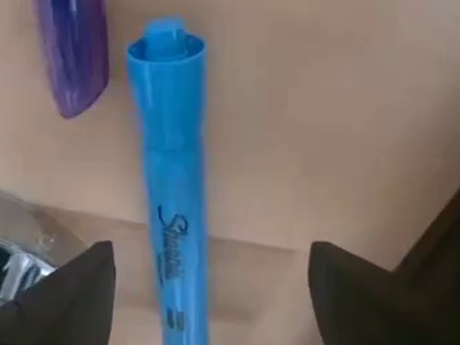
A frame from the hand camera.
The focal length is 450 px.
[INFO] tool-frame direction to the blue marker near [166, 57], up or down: up
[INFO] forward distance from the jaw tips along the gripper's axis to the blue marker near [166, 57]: 0.3 inches
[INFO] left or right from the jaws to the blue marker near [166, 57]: left
